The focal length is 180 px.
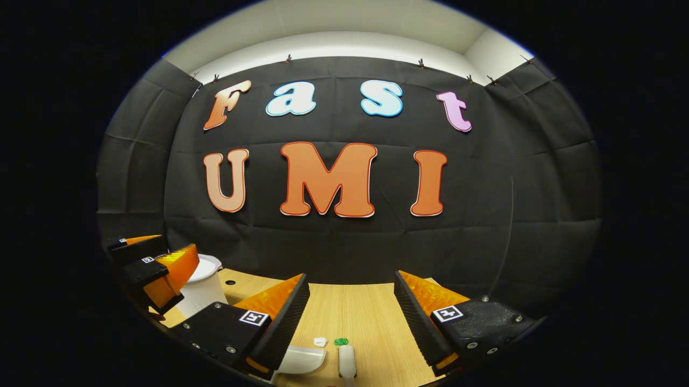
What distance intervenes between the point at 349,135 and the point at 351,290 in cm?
69.2

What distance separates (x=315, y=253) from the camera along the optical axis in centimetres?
62.9

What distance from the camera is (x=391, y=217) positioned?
0.618 m

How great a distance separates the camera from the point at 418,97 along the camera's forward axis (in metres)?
0.595

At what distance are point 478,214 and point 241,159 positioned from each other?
1068 mm

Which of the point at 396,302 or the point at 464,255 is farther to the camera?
the point at 464,255

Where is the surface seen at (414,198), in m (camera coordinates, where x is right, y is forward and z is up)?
(0.261, 0.614, -0.004)

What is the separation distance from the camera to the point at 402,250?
0.633 m

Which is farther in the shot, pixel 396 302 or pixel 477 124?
pixel 477 124

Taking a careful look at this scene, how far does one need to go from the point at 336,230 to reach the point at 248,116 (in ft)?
2.162

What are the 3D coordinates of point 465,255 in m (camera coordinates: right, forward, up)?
(0.565, 0.625, -0.310)

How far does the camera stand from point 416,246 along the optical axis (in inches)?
24.91

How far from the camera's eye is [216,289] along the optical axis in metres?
0.267

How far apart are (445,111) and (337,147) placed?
548 millimetres

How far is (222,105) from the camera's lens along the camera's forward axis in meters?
0.569

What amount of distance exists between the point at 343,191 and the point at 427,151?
37.6 cm

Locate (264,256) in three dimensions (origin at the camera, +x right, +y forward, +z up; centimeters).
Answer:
(-34.3, 63.0, -28.3)

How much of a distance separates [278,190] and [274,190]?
1.6cm

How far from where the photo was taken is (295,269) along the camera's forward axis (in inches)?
25.11

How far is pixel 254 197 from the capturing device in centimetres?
59.8

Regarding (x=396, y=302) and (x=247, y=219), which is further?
(x=247, y=219)
